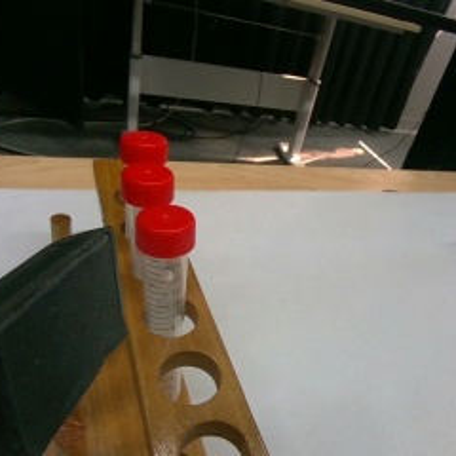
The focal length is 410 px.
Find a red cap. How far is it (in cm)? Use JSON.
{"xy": [164, 223], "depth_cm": 14.3}
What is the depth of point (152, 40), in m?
1.79
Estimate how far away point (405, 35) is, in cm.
232.3
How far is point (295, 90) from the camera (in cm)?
181.0
